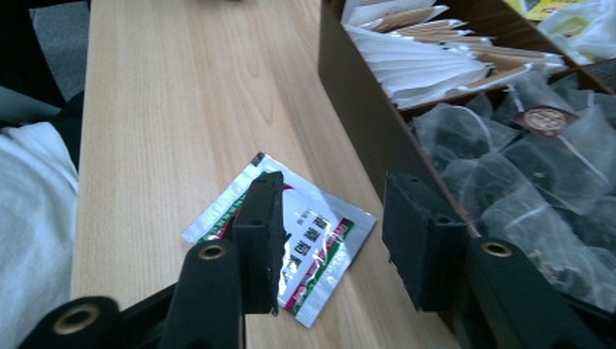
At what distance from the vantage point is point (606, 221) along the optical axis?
12.9 centimetres

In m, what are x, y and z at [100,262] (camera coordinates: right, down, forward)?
(-0.109, 0.047, 0.166)

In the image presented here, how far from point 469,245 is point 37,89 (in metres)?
0.474

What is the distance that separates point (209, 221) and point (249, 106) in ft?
0.301

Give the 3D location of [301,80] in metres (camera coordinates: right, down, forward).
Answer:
(-0.005, -0.072, 0.243)

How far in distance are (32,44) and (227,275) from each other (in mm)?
444

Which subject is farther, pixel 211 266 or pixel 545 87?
pixel 545 87

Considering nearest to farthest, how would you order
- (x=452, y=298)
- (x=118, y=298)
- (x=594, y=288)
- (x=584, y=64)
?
1. (x=452, y=298)
2. (x=594, y=288)
3. (x=118, y=298)
4. (x=584, y=64)

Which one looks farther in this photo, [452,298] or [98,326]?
[452,298]

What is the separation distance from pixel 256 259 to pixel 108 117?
20.5 cm

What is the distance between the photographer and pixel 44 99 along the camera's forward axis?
1.232 feet

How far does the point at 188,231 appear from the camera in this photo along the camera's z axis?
17.4 centimetres

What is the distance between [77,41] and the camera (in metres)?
1.189

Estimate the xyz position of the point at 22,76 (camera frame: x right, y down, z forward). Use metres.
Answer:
(-0.317, -0.109, 0.349)

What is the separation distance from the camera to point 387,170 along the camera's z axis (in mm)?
169

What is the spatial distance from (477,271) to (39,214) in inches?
8.78

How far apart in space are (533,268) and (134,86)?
261mm

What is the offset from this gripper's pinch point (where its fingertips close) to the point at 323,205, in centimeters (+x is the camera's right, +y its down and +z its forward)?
(0.0, 1.2, 7.0)

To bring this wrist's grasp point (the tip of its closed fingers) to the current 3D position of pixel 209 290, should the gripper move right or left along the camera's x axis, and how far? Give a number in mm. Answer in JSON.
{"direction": "left", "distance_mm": 26}

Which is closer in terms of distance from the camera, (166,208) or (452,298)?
(452,298)

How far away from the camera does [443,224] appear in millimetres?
70

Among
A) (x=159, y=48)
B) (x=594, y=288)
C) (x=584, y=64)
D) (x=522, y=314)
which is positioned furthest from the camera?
(x=159, y=48)

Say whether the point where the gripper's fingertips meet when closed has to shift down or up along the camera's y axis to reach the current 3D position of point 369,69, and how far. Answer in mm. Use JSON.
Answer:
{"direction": "up", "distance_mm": 60}

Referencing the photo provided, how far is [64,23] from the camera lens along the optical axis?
1.240 meters

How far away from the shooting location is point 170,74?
0.244m

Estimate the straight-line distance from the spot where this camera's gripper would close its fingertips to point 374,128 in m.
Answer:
0.072

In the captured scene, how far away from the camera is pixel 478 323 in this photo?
65 millimetres
